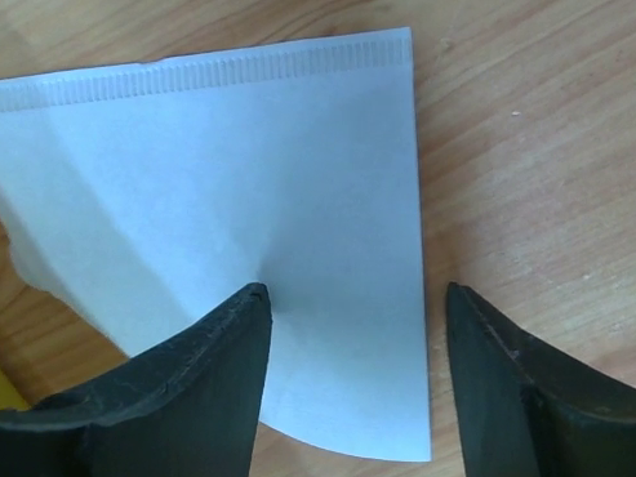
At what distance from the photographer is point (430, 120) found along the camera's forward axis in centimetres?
13.6

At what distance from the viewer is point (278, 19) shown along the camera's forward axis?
0.133 m

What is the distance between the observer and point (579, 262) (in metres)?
0.142

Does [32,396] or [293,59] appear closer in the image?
[293,59]

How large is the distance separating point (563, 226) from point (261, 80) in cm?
8.5

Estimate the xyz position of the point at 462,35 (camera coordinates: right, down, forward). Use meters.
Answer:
(0.035, -0.049, 0.129)

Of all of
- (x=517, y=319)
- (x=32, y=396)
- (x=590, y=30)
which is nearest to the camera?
(x=590, y=30)

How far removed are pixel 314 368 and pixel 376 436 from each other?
0.029 m

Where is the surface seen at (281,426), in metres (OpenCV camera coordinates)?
(-0.010, 0.055, 0.164)

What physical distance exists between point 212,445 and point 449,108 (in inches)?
3.65

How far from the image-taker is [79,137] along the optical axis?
14.3cm

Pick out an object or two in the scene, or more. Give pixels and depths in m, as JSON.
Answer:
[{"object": "coffee filter", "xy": [245, 184], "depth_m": 0.143}]

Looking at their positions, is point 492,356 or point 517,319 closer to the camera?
point 492,356

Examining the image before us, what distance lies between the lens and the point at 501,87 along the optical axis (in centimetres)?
13.2

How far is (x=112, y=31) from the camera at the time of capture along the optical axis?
0.451ft

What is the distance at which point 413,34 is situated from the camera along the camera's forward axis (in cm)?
13.0

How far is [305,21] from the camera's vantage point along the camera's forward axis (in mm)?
132

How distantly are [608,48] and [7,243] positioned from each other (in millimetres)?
164
